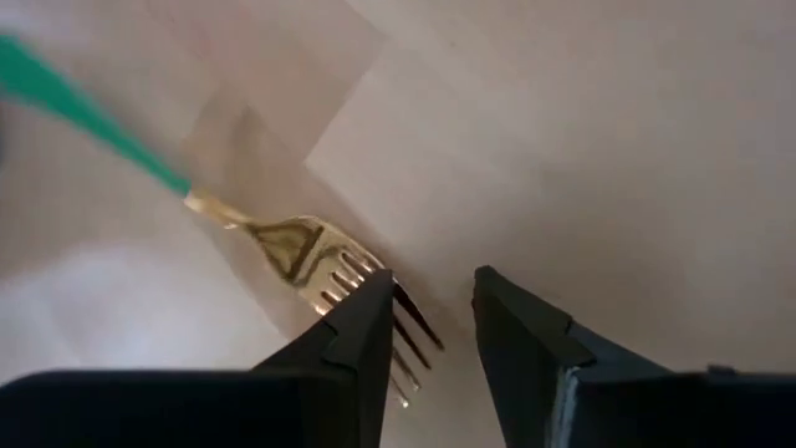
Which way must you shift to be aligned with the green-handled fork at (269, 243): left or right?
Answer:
Left.
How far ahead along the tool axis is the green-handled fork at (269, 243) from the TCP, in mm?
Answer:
28 millimeters.
